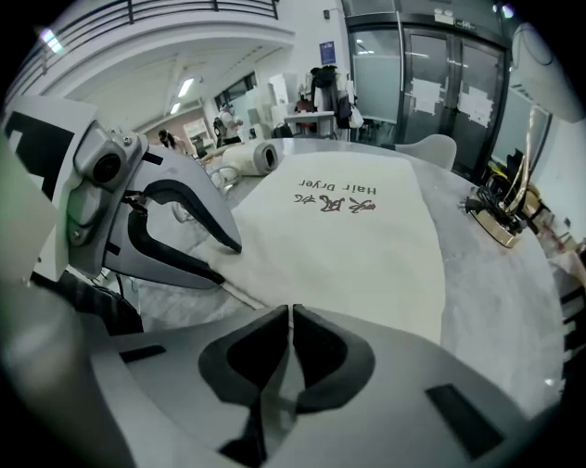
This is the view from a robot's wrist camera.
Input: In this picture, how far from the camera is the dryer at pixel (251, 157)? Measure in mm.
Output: 258mm
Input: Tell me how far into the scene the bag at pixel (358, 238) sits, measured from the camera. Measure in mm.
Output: 134mm
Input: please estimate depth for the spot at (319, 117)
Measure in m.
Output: 1.559m
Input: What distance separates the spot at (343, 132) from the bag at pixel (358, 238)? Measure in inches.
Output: 115.8in
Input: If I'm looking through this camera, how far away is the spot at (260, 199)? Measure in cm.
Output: 20.0cm
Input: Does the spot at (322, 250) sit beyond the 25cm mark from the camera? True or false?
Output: false
